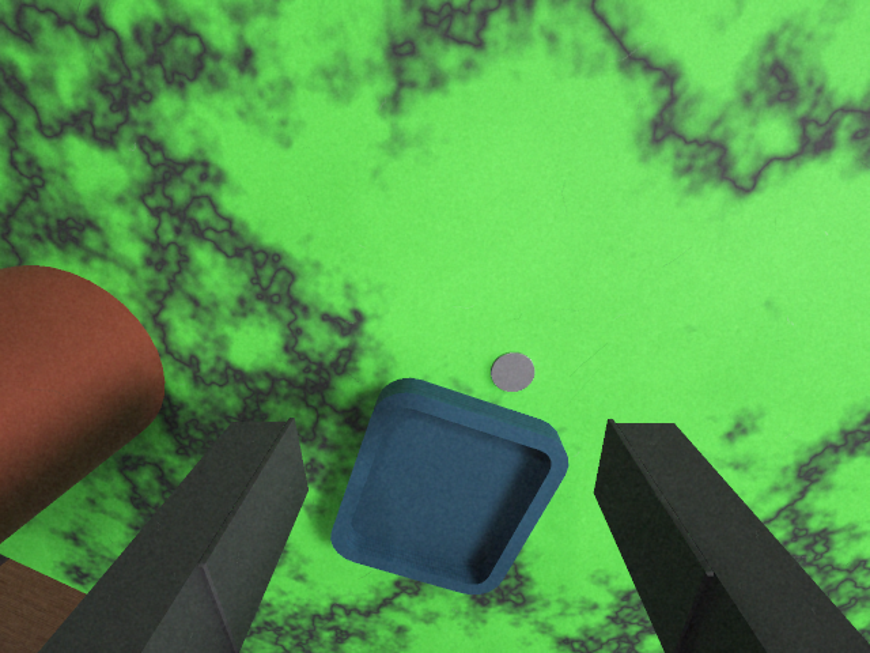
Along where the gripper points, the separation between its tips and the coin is 7.0 cm.
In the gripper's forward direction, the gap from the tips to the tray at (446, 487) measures 6.6 cm.
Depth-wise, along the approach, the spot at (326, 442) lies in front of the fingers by 7.1 cm.
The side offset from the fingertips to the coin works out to 2.8 cm to the right.
